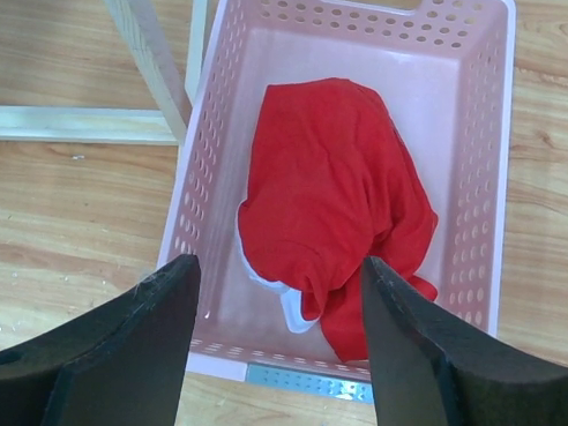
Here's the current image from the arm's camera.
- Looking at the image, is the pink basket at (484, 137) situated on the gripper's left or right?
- Right
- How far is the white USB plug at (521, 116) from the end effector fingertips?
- No white USB plug in this image
